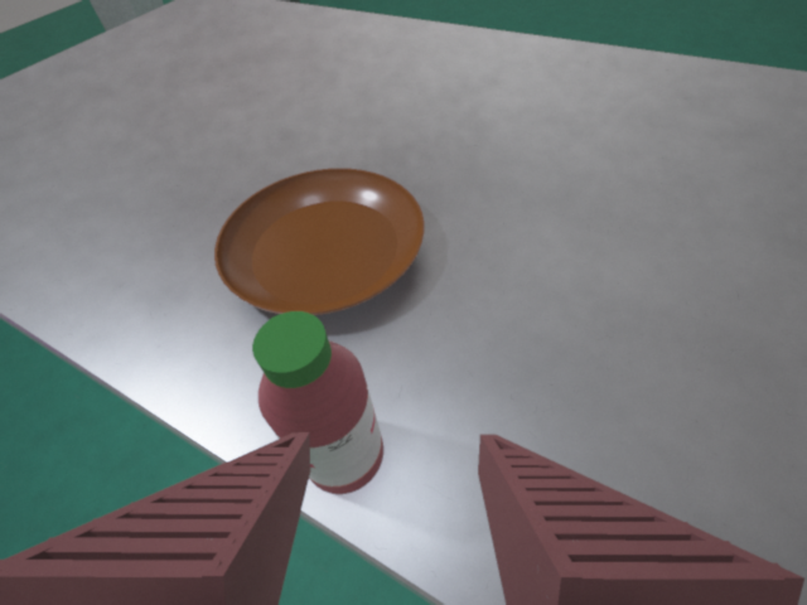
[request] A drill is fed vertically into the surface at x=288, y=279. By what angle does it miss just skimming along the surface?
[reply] Approximately 90°
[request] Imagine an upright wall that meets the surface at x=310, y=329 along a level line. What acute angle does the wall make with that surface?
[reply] Approximately 90°
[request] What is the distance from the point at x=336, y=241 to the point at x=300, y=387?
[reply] Approximately 9 inches
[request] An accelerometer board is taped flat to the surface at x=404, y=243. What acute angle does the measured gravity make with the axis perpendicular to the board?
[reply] Approximately 31°
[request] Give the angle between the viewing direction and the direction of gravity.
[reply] Approximately 39°
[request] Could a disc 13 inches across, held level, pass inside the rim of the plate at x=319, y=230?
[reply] Nope
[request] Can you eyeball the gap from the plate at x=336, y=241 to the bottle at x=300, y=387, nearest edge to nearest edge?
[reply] Approximately 3 inches
